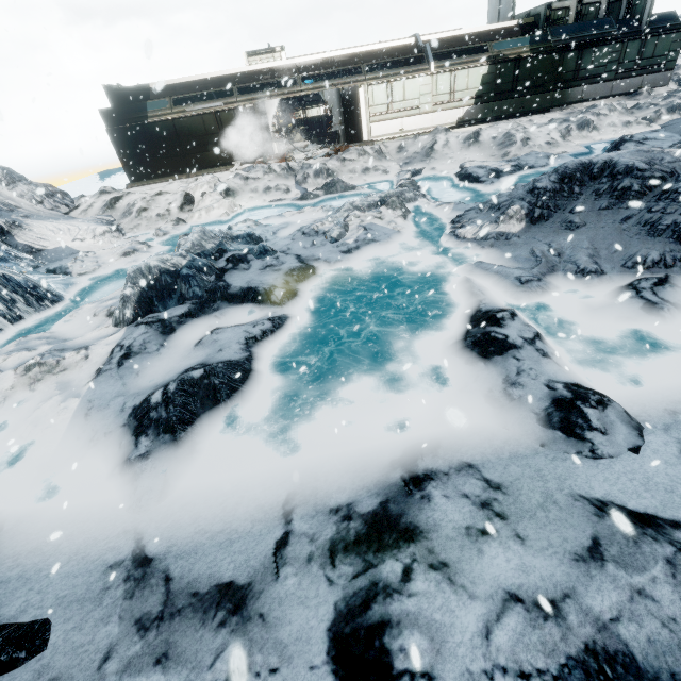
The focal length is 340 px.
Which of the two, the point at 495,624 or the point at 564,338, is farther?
the point at 564,338

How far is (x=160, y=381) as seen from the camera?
5.79 metres

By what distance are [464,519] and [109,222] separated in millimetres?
17372

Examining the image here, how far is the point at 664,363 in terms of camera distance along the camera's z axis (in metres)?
4.86

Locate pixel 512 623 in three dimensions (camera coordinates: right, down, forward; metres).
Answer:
(1.20, 1.97, 2.37)

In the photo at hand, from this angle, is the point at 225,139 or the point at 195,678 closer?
the point at 195,678

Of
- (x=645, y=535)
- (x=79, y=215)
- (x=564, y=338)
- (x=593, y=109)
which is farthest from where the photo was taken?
(x=593, y=109)

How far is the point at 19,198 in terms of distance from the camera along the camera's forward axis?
1527 centimetres

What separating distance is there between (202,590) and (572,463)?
378 centimetres

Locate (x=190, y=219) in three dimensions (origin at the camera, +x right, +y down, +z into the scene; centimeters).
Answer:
(-643, -519, 1464)

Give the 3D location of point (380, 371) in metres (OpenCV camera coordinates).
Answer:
(0.66, 0.52, 5.59)

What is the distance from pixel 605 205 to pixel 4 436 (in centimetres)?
1234

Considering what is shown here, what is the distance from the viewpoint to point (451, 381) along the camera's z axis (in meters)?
5.04

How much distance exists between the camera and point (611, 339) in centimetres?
539

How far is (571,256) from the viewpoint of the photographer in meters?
6.98

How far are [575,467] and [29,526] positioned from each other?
6179mm

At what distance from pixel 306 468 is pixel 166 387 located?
246 cm

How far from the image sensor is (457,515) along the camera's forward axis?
3135 millimetres

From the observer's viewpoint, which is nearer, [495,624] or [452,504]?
[495,624]

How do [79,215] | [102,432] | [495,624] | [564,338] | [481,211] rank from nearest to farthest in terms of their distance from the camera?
[495,624] → [102,432] → [564,338] → [481,211] → [79,215]

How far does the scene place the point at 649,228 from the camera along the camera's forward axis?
269 inches

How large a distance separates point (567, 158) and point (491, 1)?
18.6 metres

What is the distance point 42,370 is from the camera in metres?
6.37
